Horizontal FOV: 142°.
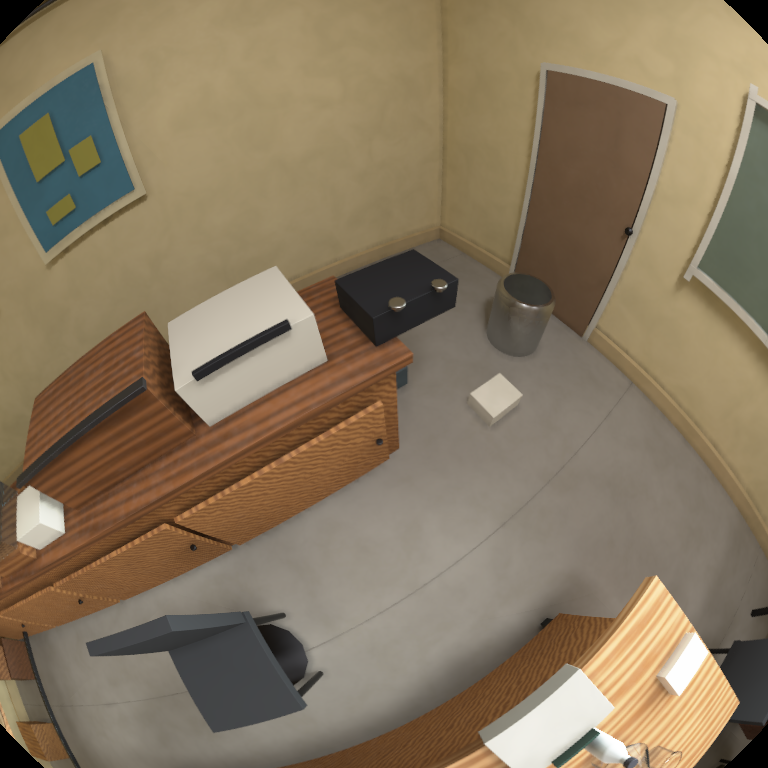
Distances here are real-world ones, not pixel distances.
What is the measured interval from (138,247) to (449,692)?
134.81 inches

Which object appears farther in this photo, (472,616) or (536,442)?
(536,442)

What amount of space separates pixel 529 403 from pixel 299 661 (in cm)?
209.8

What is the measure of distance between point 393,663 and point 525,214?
3.188m

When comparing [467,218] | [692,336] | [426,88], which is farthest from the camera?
[467,218]

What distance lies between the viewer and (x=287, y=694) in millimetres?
679

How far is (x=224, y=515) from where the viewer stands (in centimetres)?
105.4

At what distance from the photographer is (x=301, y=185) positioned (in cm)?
210.6

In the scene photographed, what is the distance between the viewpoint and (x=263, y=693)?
672mm

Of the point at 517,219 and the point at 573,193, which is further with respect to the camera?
the point at 517,219

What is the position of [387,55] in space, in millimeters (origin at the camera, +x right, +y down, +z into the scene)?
(29, -2688, 1496)

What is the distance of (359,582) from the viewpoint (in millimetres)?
1376

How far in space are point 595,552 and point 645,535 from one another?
431mm

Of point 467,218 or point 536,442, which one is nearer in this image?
point 536,442

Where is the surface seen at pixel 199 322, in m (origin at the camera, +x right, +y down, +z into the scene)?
(-0.642, -0.214, 0.929)

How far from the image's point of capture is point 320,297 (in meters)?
1.290

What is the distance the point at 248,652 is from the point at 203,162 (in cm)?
280.2

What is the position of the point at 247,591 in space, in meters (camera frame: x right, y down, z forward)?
(-0.761, 1.157, 1.335)

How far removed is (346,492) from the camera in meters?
1.680

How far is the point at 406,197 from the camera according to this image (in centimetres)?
273.2

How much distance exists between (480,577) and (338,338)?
4.514 ft

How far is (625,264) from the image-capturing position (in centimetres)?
158.9

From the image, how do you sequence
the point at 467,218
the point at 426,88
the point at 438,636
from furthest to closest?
the point at 467,218 > the point at 426,88 > the point at 438,636
